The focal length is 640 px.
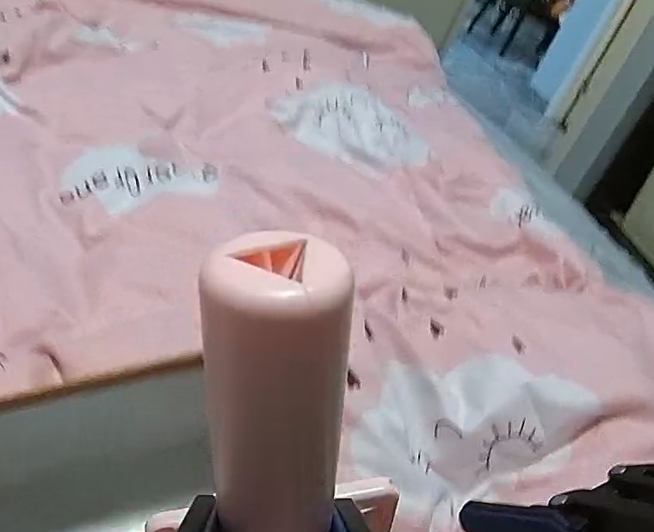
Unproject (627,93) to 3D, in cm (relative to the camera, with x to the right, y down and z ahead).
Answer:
(101.4, -60.8, 194.6)

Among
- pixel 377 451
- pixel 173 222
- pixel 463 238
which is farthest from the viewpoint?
pixel 463 238

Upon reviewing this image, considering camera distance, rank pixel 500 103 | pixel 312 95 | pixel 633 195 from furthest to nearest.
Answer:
pixel 500 103 > pixel 633 195 > pixel 312 95

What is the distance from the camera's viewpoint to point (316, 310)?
9.1 cm

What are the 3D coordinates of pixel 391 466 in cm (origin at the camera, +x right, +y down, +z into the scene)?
(4.3, 12.9, 40.2)

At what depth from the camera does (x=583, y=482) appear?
0.434m

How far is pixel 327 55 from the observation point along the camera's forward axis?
97.9cm

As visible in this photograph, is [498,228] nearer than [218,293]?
No

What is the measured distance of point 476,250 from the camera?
0.707 metres

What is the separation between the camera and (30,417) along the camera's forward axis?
0.268 m

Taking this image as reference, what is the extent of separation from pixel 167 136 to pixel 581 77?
2966 mm

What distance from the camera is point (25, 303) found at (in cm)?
43.5

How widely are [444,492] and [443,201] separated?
393mm

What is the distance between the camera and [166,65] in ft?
2.665

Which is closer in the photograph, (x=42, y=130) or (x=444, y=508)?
(x=444, y=508)

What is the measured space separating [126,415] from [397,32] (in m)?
1.063

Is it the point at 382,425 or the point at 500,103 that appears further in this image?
the point at 500,103

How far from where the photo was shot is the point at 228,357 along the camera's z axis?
95mm

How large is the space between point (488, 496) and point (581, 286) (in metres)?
0.335

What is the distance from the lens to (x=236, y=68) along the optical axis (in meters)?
0.863

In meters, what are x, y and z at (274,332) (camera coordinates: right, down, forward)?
(-0.007, 0.009, 0.091)

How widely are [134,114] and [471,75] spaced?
10.445ft

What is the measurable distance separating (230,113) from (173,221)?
0.264 metres
